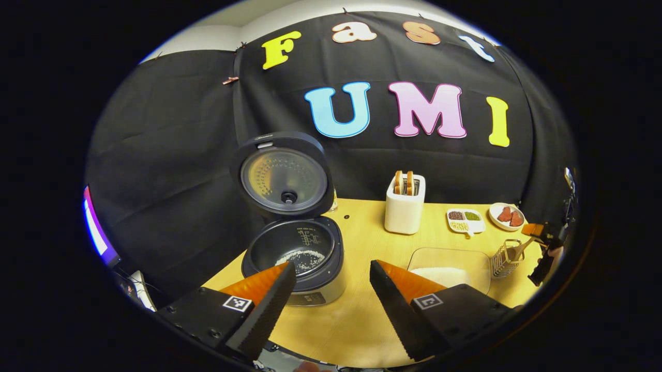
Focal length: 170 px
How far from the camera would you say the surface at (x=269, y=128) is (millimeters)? Roughly 867 mm
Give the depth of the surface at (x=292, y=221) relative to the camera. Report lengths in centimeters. Roughly 44 cm
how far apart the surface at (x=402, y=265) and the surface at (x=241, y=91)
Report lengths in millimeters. Roughly 1352 mm
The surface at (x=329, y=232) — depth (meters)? Roughly 0.37 m
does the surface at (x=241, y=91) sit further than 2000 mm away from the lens No
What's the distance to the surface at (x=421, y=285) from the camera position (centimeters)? Roughly 8 cm
